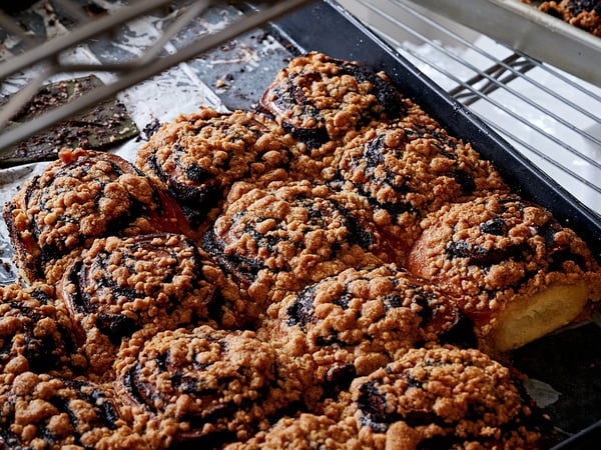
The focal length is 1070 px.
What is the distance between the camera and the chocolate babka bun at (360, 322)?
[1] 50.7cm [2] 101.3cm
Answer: [1] 50.7cm
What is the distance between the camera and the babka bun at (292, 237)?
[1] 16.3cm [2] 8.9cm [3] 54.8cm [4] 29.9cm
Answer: [3] 54.8cm
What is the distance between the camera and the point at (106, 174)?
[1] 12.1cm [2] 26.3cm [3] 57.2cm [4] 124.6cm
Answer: [3] 57.2cm
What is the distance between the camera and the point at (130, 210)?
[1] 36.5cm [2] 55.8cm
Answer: [2] 55.8cm
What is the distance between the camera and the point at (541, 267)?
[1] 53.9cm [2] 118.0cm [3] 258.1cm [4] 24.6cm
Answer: [1] 53.9cm
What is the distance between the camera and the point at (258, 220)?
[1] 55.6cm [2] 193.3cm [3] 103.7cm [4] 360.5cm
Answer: [1] 55.6cm
